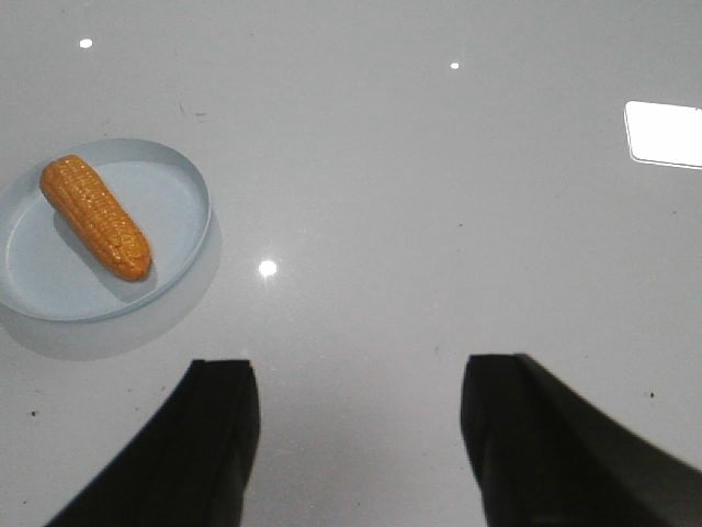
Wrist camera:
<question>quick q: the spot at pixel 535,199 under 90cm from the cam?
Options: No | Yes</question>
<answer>Yes</answer>
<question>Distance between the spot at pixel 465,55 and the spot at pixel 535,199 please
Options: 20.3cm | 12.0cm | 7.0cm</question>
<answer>20.3cm</answer>
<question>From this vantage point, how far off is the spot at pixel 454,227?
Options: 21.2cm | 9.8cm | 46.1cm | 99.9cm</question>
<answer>46.1cm</answer>
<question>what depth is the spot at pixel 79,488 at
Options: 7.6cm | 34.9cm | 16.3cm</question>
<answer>34.9cm</answer>
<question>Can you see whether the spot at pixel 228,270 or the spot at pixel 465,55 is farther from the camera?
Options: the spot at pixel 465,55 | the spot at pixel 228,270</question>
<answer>the spot at pixel 465,55</answer>
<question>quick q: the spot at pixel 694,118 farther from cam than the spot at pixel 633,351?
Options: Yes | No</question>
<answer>Yes</answer>
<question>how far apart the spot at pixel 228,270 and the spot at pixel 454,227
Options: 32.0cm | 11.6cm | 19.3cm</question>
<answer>19.3cm</answer>
